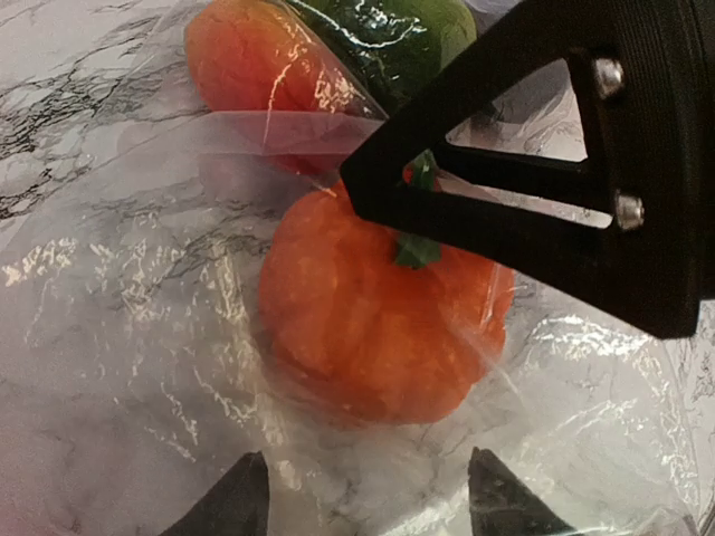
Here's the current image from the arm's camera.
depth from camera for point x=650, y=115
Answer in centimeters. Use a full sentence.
The camera sees point x=650, y=115 at a depth of 3.8 cm.
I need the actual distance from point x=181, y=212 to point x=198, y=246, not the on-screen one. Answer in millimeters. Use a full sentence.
Point x=181, y=212 and point x=198, y=246 sit about 16 mm from each other.
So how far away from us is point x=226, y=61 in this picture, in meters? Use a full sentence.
Along the camera's viewing axis, point x=226, y=61 is 0.121 m out.
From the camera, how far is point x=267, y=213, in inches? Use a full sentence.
The camera is separated from point x=267, y=213 by 5.8 in.
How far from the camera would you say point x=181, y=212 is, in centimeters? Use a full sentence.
Point x=181, y=212 sits 13.4 cm from the camera.
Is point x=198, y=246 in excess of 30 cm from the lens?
no
